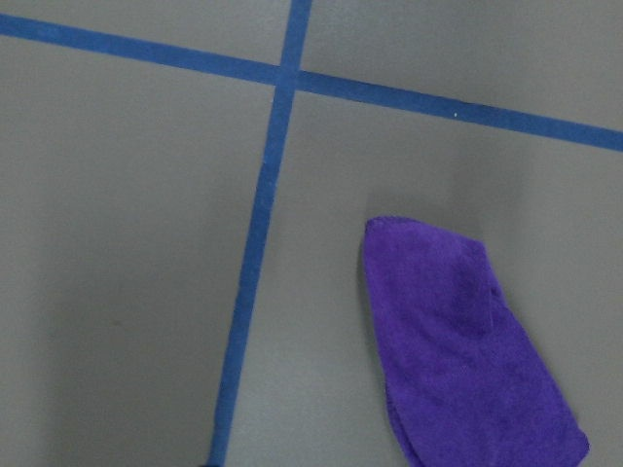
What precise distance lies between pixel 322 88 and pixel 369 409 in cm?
16.8

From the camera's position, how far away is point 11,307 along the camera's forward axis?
228mm

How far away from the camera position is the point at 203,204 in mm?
227

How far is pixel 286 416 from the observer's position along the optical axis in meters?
0.235

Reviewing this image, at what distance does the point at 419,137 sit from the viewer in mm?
228

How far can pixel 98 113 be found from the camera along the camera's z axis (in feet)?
0.731

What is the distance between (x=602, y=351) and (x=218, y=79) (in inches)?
9.65

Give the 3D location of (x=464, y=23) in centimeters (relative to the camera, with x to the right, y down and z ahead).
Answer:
(7.6, -10.4, 22.5)

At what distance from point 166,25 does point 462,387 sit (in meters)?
0.225

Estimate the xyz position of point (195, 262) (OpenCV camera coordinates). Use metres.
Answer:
(-0.060, 0.015, 0.229)

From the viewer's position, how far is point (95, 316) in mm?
229

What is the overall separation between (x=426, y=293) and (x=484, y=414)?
0.212 feet

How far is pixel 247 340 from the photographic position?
0.761 feet

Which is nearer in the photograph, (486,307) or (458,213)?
(486,307)

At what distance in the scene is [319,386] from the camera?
0.771ft

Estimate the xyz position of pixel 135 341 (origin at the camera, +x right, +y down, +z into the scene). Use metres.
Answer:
(-0.091, 0.056, 0.230)

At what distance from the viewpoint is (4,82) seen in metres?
0.221

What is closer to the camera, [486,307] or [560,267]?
[486,307]

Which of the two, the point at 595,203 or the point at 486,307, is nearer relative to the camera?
the point at 486,307

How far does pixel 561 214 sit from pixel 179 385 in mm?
216

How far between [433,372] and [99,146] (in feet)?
0.641
